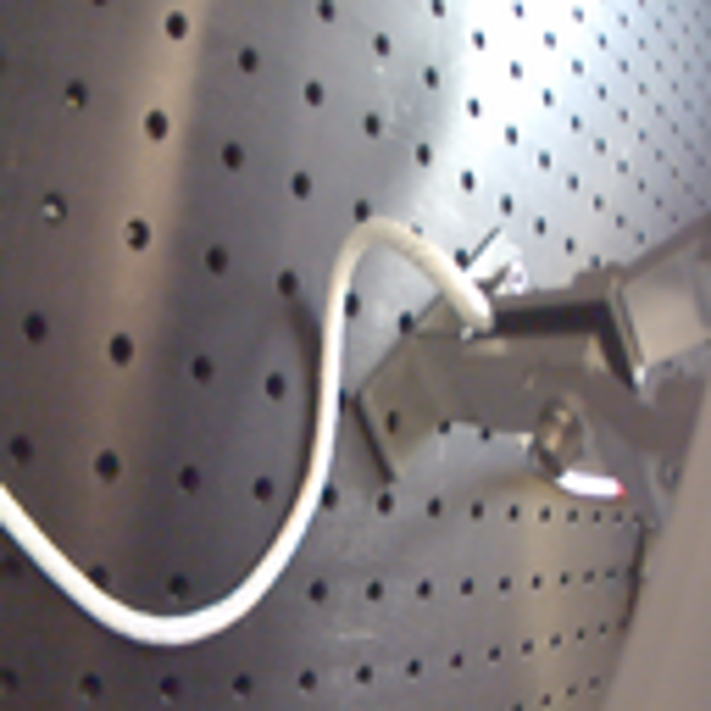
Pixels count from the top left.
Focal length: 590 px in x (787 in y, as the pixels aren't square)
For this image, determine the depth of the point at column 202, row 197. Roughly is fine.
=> Roughly 17 centimeters.
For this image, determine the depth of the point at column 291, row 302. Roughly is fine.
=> Roughly 18 centimeters.
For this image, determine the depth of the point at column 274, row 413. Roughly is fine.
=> Roughly 18 centimeters.
